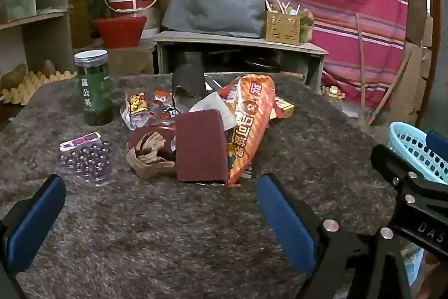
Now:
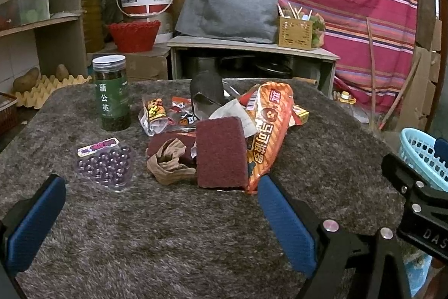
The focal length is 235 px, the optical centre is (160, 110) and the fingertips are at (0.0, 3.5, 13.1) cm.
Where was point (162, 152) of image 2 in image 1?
[141, 146]
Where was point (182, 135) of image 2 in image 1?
[163, 128]
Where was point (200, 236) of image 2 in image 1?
[177, 229]
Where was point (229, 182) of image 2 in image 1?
[208, 175]
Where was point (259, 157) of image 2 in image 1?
[239, 150]
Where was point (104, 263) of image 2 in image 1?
[83, 256]
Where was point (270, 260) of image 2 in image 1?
[249, 256]
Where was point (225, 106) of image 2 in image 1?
[205, 99]
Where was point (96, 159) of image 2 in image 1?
[77, 153]
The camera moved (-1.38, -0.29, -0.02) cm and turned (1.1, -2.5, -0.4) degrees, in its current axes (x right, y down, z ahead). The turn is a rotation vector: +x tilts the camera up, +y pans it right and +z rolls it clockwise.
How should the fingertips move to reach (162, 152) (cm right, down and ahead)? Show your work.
In image 1: (141, 146)
Lens distortion: small
Corrected for the turn = (141, 146) rotated by (-1.1, 2.5, 0.4) degrees = (151, 150)
Disparity in x = 151 − 162 = -11 px
Pixels from centre = 151 − 160 = -9 px
Depth = (focal length × move right − pixels from centre × move ahead) / disparity = (235 × (-1.38) − (-9) × (-0.02)) / (-11) = (-324.3 − 0.18) / (-11) = -324.48 / (-11) = 29.5 cm
Right of the camera = (x − centre x) × depth / focal length = (162 − 160) × 29.5 / 235 = 0.3 cm
Down from the camera = (y − centre y) × depth / focal length = (152 − 110) × 29.5 / 235 = 5.3 cm
Offset = (right, down, depth) − fingertips = (0.3, 5.3, 29.5) − (0.0, 3.5, 13.1) = (0.3, 1.8, 16.4) cm
Would closing now pinch that exact spot? no
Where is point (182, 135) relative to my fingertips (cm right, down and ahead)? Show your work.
In image 1: (163, 128)
Lens distortion: small
Corrected for the turn = (163, 128) rotated by (-1.1, 2.5, 0.4) degrees = (173, 133)
Disparity in x = 173 − 182 = -9 px, too small to triangulate
Depth by eye ≈ 36.6 cm
Right of the camera = (x − centre x) × depth / focal length = (182 − 160) × 36.6 / 235 = 3.4 cm
Down from the camera = (y − centre y) × depth / focal length = (135 − 110) × 36.6 / 235 = 3.9 cm
Offset = (right, down, depth) − fingertips = (3.4, 3.9, 36.6) − (0.0, 3.5, 13.1) = (3.4, 0.4, 23.5) cm
Would closing now pinch that exact spot? no
